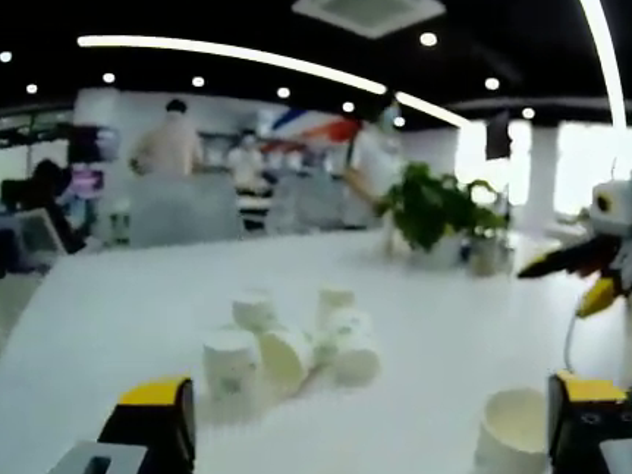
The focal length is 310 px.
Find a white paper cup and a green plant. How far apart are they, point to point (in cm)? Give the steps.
White paper cup: at (288, 349), depth ≈ 30.1 cm
Green plant: at (430, 206), depth ≈ 82.1 cm
Offset across the image ≈ 33.6 cm
Depth offset = 82.1 - 30.1 = 52.0 cm
Straight-line distance = √(offset across the image² + depth offset²) = √(33.6² + 52.0²) = 61.9 cm
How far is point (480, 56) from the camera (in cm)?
333.5
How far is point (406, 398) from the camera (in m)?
0.318
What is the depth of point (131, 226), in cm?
85.6
